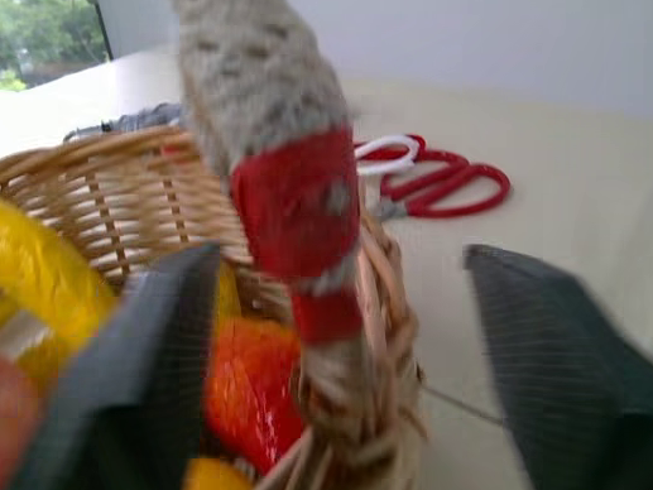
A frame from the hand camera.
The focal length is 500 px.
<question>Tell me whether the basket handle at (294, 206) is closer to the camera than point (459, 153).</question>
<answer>Yes</answer>
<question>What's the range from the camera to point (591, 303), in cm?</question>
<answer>7.5</answer>
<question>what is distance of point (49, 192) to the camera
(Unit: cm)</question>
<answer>21.3</answer>
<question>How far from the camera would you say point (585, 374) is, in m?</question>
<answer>0.067</answer>
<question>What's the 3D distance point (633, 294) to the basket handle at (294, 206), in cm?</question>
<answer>26.1</answer>
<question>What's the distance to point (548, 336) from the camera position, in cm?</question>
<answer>7.4</answer>
